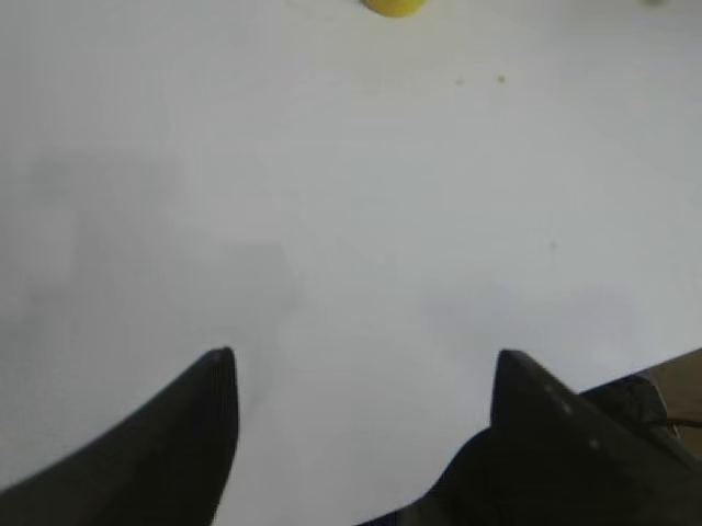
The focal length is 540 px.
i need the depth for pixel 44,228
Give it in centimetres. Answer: 32.2 cm from the camera.
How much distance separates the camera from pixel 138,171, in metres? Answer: Close to 0.330 m.
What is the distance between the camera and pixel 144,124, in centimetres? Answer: It's 33.5 cm away.
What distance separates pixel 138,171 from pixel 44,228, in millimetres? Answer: Around 63 mm, point to point.
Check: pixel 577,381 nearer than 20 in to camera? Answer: Yes.
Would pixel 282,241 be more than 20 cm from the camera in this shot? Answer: Yes.
